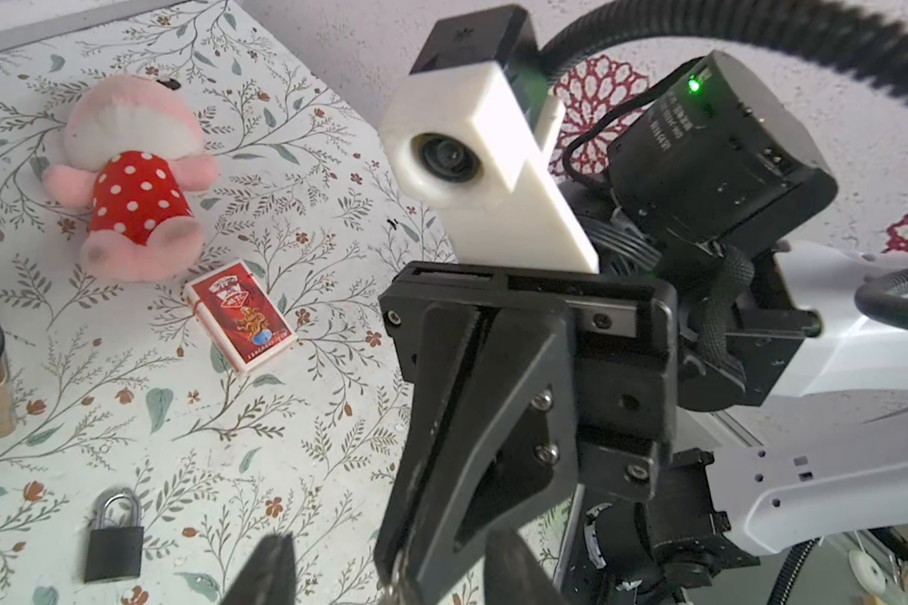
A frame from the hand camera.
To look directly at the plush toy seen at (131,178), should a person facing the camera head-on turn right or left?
right

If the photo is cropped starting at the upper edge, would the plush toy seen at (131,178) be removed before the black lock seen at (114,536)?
yes

